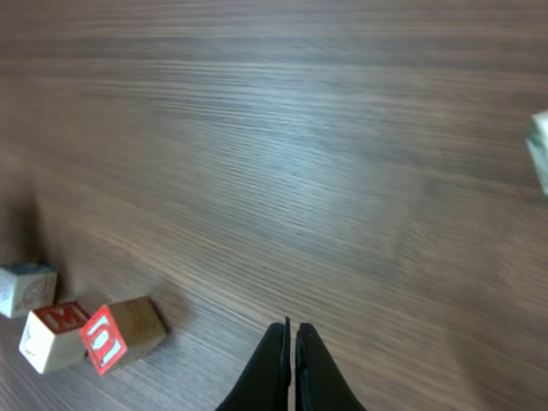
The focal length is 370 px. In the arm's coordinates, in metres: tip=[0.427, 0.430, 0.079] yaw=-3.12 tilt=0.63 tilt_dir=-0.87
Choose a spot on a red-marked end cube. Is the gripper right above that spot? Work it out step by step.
Red-marked end cube: pixel (104, 343)
Going straight down, the gripper lands at: (370, 287)
Error right in the picture ≈ -0.144 m
Error up in the picture ≈ -0.037 m
Picture right, in the arm's axes = (cos(yaw), sin(yaw)) = (cos(-3.12), sin(-3.12)) = (-1.000, -0.022)
Picture up, in the arm's axes = (-sin(yaw), cos(yaw)) = (0.022, -1.000)
Move = error right × picture right + error up × picture up = -0.144 × (-1.000, -0.022) + (-0.037) × (0.022, -1.000) = (0.143, 0.040) m
Target = tip + move = (0.427, 0.430) + (0.143, 0.040) = (0.570, 0.470) m
Distance to move = √(0.143² + 0.040²) = 0.148 m
Lined up (within 0.02 m)? 0.148 ≥ 0.02, so no
